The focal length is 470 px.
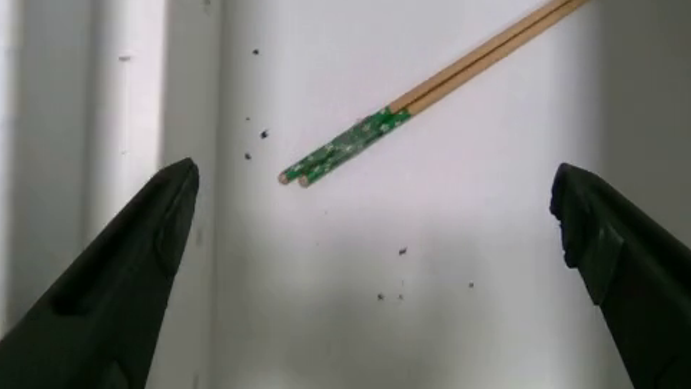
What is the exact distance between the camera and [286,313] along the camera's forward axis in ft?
0.82

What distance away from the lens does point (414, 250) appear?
0.26 metres

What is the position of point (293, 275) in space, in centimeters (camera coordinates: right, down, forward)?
(-2.8, 4.3, 25.0)

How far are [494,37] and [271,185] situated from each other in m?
0.15

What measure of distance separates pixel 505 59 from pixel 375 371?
18.9 cm

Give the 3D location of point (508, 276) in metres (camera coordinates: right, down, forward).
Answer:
(0.092, 0.046, 0.261)

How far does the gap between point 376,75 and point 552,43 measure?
0.348 ft

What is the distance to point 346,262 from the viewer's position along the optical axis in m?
0.25

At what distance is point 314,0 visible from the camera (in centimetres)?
25.4

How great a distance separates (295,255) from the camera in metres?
0.25

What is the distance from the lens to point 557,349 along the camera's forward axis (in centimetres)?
26.2

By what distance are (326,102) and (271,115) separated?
0.03 meters

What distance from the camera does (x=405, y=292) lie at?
254mm

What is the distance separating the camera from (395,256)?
25.4 centimetres

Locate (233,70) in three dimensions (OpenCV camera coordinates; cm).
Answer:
(-6.1, -6.7, 25.0)

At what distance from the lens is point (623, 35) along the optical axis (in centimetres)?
27.1

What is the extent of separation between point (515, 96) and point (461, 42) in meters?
0.04

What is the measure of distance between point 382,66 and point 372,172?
0.06 m
